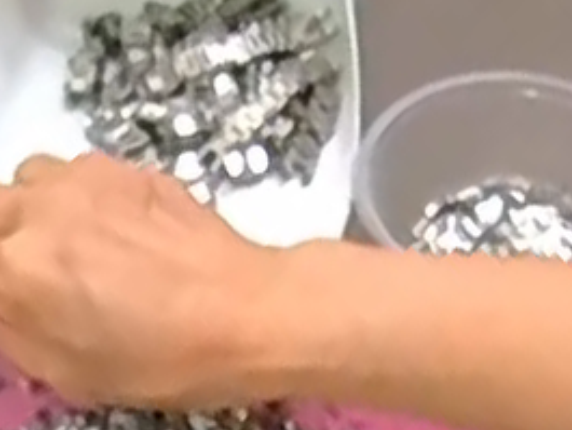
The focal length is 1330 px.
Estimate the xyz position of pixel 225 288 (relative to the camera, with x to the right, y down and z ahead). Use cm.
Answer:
(-1.8, 2.2, 40.6)

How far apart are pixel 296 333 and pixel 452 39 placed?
254mm

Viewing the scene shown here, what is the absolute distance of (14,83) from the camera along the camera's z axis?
555 mm

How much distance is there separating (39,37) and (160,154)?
88 millimetres

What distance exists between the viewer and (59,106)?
22.12 inches

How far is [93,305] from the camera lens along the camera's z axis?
0.406 meters

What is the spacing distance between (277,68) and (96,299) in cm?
17.8

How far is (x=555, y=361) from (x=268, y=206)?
192 mm

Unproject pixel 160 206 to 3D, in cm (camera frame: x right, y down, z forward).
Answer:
(-4.0, -0.3, 43.4)

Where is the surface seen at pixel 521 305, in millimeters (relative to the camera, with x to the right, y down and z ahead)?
(65, 25, 368)

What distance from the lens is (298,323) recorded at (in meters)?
0.394

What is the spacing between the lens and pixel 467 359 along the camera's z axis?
0.368 meters

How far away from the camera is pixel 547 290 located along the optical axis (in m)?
0.371

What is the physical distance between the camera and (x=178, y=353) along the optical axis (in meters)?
0.404

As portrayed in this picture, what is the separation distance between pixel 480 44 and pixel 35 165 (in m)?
0.233

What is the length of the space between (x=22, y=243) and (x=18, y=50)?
6.68 inches

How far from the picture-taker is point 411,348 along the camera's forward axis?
37.8cm

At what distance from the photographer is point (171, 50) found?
0.568 metres
